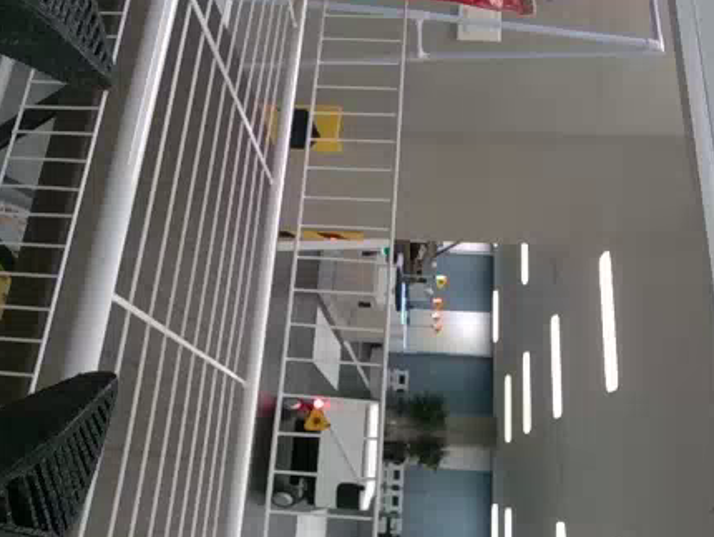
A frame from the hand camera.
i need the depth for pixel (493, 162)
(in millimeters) About 1756 mm
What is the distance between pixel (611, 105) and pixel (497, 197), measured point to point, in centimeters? About 43.6 cm
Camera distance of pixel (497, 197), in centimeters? About 194.1 cm
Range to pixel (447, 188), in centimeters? About 191.6 cm
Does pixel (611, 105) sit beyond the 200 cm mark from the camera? No
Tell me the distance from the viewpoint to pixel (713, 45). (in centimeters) About 55.0 cm
